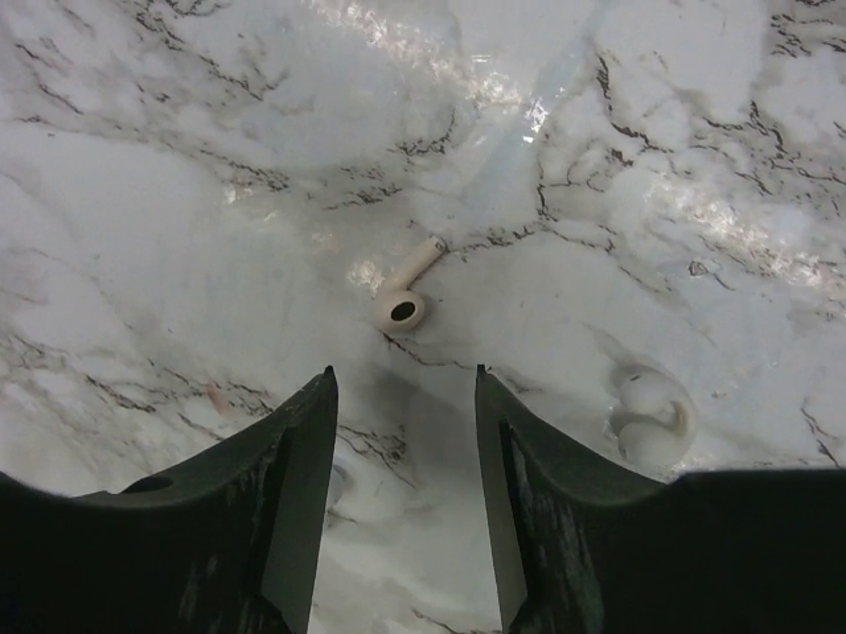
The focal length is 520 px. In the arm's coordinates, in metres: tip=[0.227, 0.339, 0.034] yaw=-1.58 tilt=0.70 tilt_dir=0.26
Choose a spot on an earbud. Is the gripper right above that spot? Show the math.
Earbud: at (401, 309)
Where the gripper would land: (420, 369)
Gap right in the image ≈ -0.002 m
Gap up in the image ≈ 0.022 m
Image right, in the arm's axes = (cos(yaw), sin(yaw)) = (cos(-1.58), sin(-1.58)) = (-0.009, -1.000)
Image up, in the arm's axes = (-sin(yaw), cos(yaw)) = (1.000, -0.009)
Move = gap right * image right + gap up * image up = -0.002 * (-0.009, -1.000) + 0.022 * (1.000, -0.009) = (0.022, 0.002) m
Target = tip + move = (0.227, 0.339) + (0.022, 0.002) = (0.249, 0.341) m
Distance to move = sqrt(0.022^2 + 0.002^2) = 0.022 m
Lined up (within 0.02 m)? 0.022 >= 0.02, so no
